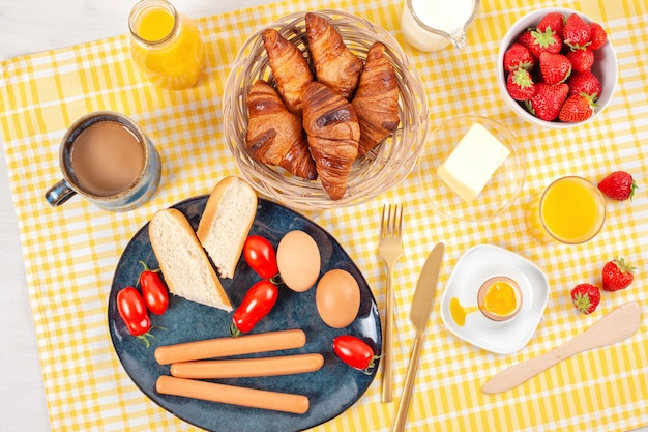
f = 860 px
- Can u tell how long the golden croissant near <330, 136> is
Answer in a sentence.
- Along its longest axis, the golden croissant near <330, 136> measures 9.7 centimetres.
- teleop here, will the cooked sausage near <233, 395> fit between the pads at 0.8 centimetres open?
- No
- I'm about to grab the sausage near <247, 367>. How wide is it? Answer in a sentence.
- A gripper closing on the sausage near <247, 367> needs an opening of about 1.7 centimetres.
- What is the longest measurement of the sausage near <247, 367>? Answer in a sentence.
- Lengthwise, the sausage near <247, 367> comes in at around 14.8 centimetres.
